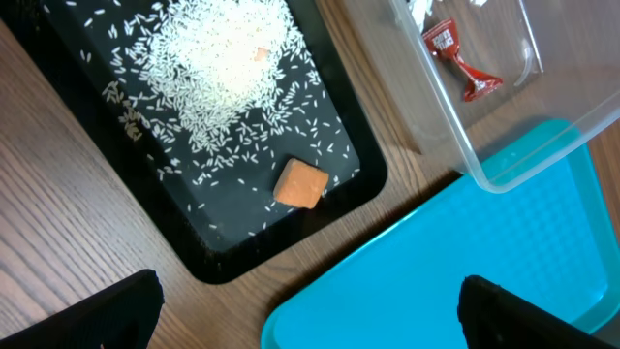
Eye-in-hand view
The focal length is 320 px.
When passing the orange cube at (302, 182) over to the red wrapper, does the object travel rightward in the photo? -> Yes
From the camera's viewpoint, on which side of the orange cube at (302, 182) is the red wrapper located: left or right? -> Right
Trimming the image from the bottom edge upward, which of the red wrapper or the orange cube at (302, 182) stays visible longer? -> The red wrapper
